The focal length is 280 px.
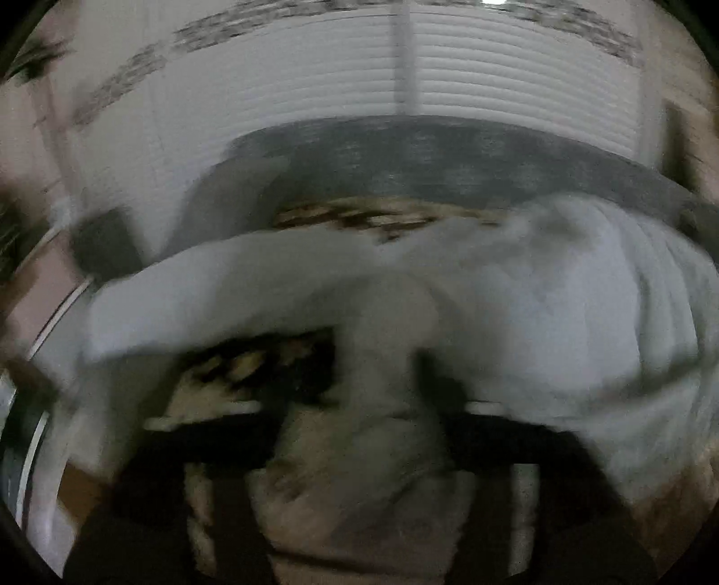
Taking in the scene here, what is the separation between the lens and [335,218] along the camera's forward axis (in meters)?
0.587

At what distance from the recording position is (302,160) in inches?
25.35

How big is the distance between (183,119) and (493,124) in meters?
1.161

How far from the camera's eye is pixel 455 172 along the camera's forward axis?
24.09 inches

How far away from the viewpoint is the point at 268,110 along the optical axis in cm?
82.0

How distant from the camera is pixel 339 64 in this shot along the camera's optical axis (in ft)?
2.274

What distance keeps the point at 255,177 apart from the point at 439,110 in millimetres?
615

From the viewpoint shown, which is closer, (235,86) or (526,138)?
(526,138)

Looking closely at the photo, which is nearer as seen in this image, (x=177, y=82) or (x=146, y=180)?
(x=177, y=82)

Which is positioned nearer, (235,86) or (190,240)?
(190,240)

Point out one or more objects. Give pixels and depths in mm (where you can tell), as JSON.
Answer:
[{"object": "white garment", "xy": [562, 306]}, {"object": "white blinds", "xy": [315, 77], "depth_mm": 731}]

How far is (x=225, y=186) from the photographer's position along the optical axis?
529 mm

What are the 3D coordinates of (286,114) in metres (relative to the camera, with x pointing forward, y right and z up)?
(0.826, -0.250, 0.612)

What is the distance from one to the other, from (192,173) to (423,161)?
3.255ft

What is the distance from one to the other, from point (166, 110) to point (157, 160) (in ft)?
0.857

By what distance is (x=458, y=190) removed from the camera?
2.061ft

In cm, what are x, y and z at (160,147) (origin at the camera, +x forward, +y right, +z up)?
(92.9, -91.8, 65.0)

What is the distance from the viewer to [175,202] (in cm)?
110.3
